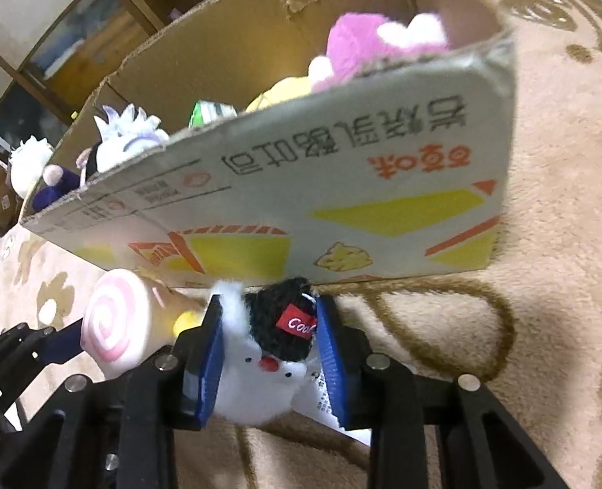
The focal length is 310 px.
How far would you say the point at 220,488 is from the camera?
127 mm

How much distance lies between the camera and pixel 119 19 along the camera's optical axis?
2.865 feet

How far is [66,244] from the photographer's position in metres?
0.147

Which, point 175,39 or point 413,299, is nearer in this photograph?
point 413,299

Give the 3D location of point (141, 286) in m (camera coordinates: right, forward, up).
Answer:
(-0.073, 0.129, -0.021)

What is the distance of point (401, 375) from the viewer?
76 mm

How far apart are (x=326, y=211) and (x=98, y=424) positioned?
0.298 ft

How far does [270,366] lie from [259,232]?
5.1 cm

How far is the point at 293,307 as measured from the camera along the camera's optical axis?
11.4 centimetres

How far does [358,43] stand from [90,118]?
0.666ft

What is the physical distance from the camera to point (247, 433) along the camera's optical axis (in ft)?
0.454

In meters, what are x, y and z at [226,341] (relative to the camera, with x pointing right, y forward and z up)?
(-0.026, 0.104, -0.035)

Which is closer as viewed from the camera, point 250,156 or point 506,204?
point 250,156

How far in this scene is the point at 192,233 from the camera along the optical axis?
113 mm

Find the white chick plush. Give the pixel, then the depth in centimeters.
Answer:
[263, 373], 10.8 centimeters

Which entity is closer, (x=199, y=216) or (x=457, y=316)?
(x=199, y=216)

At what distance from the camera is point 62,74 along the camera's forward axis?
0.989m

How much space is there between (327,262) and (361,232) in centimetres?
3.0
